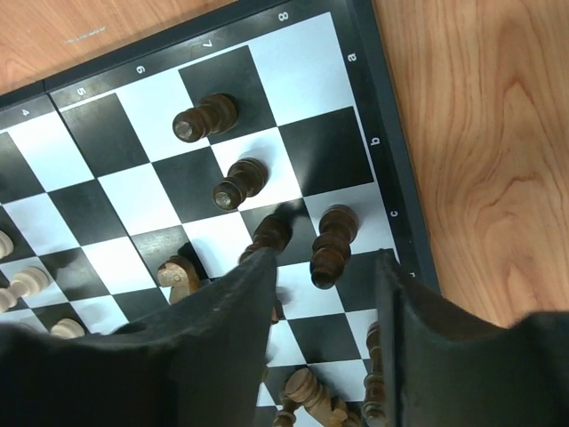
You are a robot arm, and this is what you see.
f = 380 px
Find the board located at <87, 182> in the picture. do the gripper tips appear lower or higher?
In the picture, the gripper tips appear lower than the board located at <87, 182>.

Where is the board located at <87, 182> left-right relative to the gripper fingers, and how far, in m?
0.11 m left, approximately.

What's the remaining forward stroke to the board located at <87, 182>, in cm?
4 cm ahead.

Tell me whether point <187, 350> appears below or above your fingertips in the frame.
Point <187, 350> appears below the fingertips in the frame.

